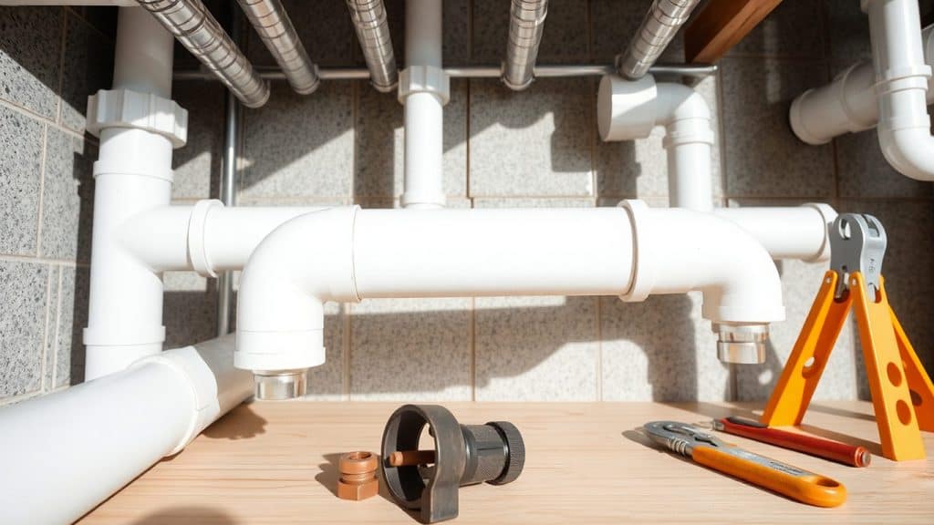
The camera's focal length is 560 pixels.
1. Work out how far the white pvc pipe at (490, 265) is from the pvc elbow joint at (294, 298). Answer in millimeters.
About 167 mm.
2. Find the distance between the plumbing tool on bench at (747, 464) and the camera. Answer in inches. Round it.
About 17 in.
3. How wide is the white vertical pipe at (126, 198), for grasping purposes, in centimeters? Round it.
About 7 cm.
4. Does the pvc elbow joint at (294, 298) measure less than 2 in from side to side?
No.
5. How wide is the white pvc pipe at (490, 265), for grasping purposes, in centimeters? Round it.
About 7 cm.
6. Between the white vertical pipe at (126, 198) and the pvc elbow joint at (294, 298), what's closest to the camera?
The pvc elbow joint.
